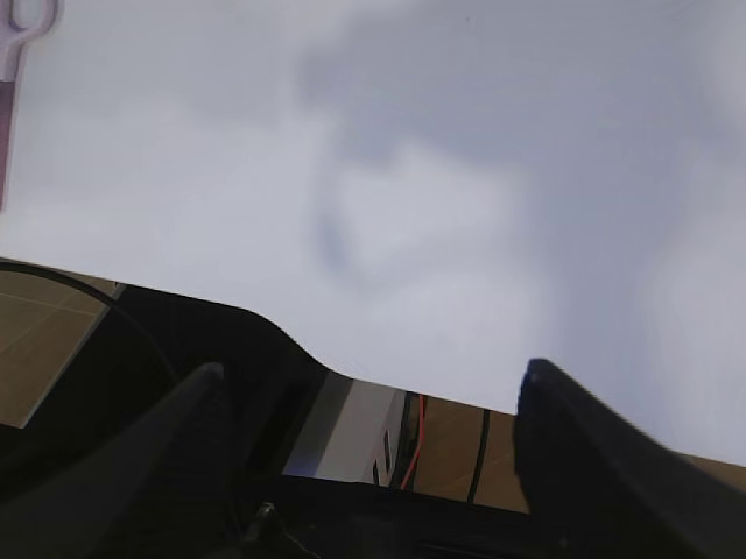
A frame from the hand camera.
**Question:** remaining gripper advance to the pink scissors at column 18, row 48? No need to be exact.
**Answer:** About 18 cm

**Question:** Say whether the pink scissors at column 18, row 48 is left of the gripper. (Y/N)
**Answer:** Y

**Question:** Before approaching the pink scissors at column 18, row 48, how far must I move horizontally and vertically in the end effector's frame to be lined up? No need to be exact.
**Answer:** Left by 16 cm; up by 5 cm

